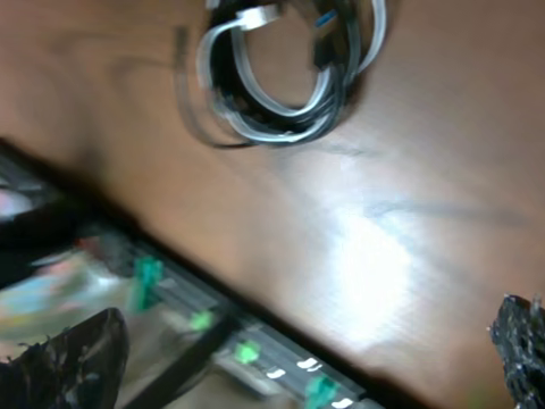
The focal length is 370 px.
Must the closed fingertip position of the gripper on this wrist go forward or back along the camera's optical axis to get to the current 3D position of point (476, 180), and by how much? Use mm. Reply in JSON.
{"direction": "forward", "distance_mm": 152}

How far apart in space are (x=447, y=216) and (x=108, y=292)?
15.84 inches

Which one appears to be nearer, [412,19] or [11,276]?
[412,19]

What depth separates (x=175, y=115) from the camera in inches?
14.86

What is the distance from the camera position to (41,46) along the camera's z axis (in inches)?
17.94

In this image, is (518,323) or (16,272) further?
(16,272)

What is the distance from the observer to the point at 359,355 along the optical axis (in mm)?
346

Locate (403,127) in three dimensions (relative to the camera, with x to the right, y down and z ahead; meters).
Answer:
(0.096, -0.056, 0.263)

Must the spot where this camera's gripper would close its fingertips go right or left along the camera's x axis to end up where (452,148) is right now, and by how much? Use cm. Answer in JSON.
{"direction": "right", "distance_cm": 11.9}

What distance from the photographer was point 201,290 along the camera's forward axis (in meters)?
0.414

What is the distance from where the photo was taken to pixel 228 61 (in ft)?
1.040

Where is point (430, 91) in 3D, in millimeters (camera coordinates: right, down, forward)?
(110, -78, 246)

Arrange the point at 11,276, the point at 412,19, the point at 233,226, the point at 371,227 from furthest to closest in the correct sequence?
the point at 11,276
the point at 233,226
the point at 371,227
the point at 412,19

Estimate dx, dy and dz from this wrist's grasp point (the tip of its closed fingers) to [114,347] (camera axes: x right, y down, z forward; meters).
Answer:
(-0.048, 0.002, 0.003)

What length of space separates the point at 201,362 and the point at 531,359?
0.321 metres

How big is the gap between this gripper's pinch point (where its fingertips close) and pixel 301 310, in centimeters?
28.3

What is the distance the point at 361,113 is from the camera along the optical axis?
276mm

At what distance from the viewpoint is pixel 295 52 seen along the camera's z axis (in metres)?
0.290

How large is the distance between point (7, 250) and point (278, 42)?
1.173 feet

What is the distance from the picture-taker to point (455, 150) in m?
0.249

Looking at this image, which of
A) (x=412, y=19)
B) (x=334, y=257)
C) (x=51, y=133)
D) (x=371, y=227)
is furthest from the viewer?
(x=51, y=133)

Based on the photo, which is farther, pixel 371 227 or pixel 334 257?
pixel 334 257

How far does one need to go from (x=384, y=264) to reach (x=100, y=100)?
357 mm

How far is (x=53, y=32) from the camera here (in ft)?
1.434

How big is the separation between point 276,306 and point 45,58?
15.75 inches

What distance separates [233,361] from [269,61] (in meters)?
0.308

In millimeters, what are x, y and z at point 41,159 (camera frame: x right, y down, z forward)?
(-320, -62, 535)
